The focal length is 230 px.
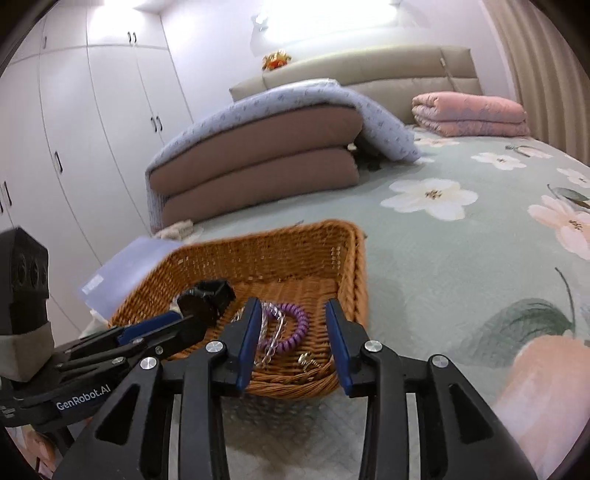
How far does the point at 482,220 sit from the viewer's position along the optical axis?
0.828 feet

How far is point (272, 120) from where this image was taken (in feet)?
1.588

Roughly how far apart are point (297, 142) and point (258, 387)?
0.505 metres

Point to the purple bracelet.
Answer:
[291, 328]

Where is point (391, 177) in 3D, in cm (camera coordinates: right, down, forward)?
(23.4, -16.5, 49.6)

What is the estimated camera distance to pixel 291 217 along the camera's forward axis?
1.494 feet

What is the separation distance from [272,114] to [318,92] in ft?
0.408

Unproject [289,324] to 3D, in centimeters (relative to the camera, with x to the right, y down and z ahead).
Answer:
(-0.5, 7.3, 20.1)

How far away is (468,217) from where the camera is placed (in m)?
0.271

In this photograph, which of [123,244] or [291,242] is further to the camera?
[123,244]

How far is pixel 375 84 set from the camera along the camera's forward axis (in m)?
1.144

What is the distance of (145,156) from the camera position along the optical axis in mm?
1209

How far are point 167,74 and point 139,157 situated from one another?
0.929 m

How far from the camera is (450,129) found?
0.757 metres

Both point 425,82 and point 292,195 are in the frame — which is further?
point 425,82

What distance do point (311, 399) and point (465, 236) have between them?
27.0cm

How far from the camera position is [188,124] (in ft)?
5.356

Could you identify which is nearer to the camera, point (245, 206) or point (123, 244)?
point (245, 206)
